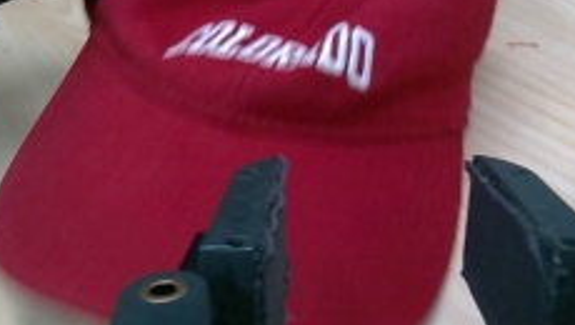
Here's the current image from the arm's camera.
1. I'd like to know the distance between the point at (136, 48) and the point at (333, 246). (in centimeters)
The distance is about 10.2 cm.
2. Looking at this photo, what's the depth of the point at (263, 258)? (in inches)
Looks like 3.0 in.
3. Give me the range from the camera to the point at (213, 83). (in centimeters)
19.3 cm, roughly.
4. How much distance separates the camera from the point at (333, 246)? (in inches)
Estimated at 7.0 in.
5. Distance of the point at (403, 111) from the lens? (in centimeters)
Depth: 20.2 cm.
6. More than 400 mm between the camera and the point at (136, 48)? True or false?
false
